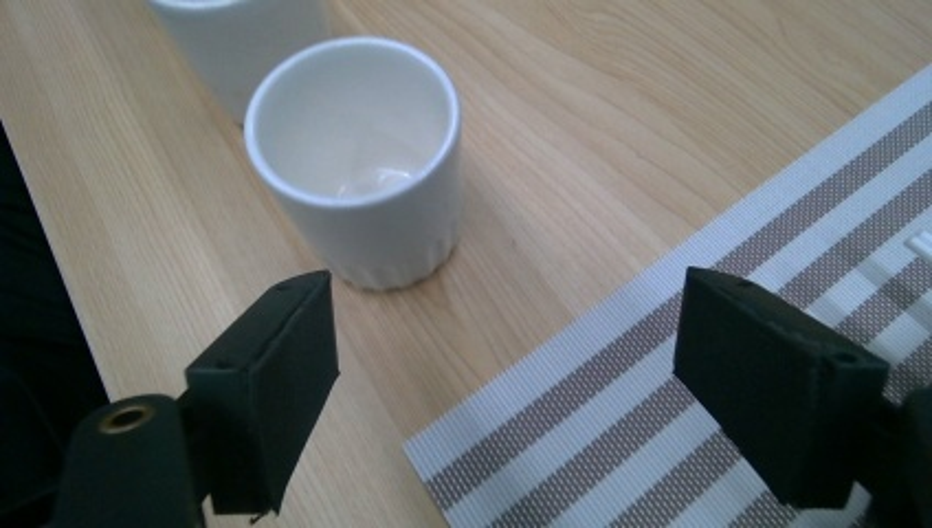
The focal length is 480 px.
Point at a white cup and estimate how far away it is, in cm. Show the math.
Position in the image: (350, 130)
Edges: (349, 38), (356, 282)
Size in pixels = √((356 − 349)² + (282 − 38)²) = 244 px
True size ≈ 8.2 cm
Distance from the camera = focal length × true size / size in pixels = 480 × 8.2 / 244 = 16.1 cm
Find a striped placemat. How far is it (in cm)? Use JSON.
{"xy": [583, 445], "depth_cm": 16.5}
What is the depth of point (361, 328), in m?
0.183
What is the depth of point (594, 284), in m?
0.190
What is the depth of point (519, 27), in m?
0.249
